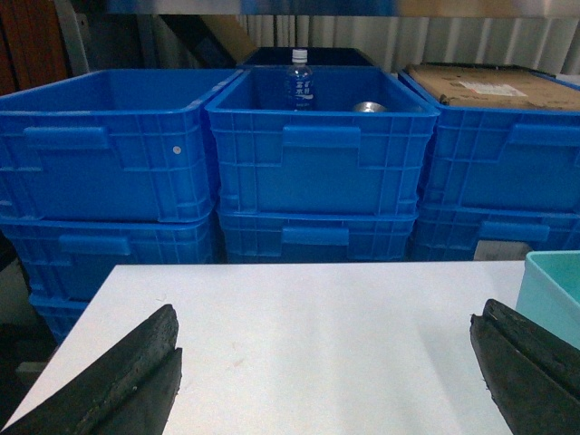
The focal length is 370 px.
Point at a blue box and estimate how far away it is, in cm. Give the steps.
Position in the image: (331, 159)
Edge pixels: (216, 138), (426, 142)
Apparent size = √((426 − 216)² + (142 − 138)²) = 210 px
Actual size ≈ 28.9 cm
Distance from the camera = focal length × actual size / apparent size = 370 × 28.9 / 210 = 50.9 cm
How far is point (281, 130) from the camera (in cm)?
49.2
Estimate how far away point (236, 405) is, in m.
0.349
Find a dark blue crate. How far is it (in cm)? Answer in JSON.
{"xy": [506, 159], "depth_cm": 54.4}
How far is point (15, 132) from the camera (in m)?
0.463
